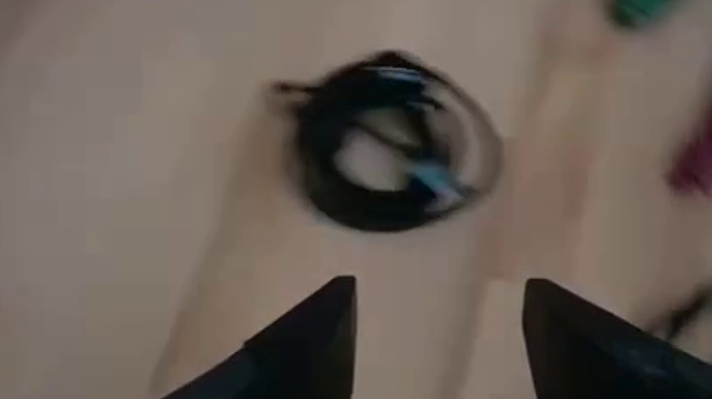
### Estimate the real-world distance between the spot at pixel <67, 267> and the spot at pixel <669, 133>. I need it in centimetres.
approximately 35.6 centimetres

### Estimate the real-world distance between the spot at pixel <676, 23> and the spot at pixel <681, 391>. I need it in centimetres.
approximately 40.2 centimetres

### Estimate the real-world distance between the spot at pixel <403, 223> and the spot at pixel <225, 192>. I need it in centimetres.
approximately 8.9 centimetres

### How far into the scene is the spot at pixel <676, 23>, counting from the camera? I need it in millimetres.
approximately 384 millimetres

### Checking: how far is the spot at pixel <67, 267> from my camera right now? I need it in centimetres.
approximately 25.1 centimetres

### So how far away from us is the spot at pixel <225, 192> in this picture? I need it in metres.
approximately 0.276 metres

